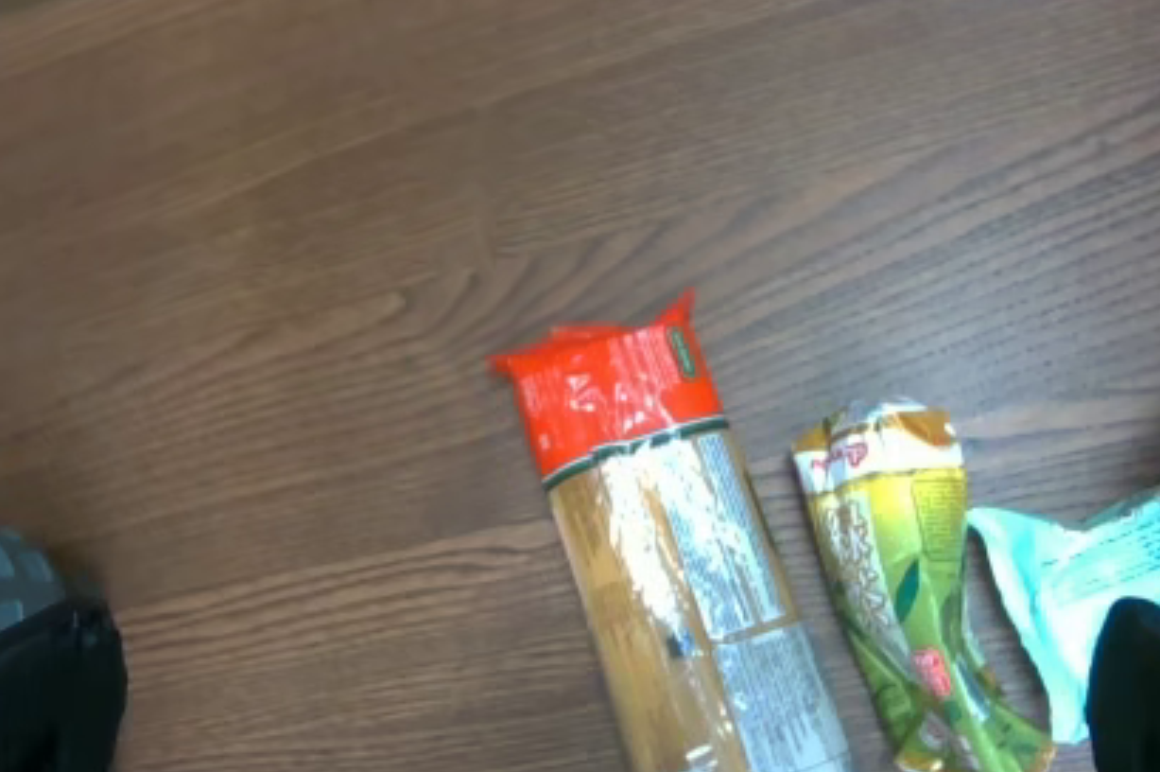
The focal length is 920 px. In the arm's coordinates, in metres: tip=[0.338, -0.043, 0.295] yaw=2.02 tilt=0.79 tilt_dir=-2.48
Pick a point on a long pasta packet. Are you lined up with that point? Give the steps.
Long pasta packet: pixel (721, 702)
Going straight down, the gripper lands at: (738, 629)
Error right in the image ≈ -0.007 m
Error up in the image ≈ -0.026 m
Image right, in the arm's axes = (cos(yaw), sin(yaw)) = (cos(2.02), sin(2.02)) = (-0.434, 0.901)
Image up, in the arm's axes = (-sin(yaw), cos(yaw)) = (-0.901, -0.434)
Move = error right * image right + error up * image up = -0.007 * (-0.434, 0.901) + (-0.026) * (-0.901, -0.434) = (0.026, 0.005) m
New position = tip + move = (0.338, -0.043) + (0.026, 0.005) = (0.364, -0.038) m
Length of the move = sqrt(0.026^2 + 0.005^2) = 0.026 m
Lined up (within 0.02 m)? 0.026 >= 0.02, so no
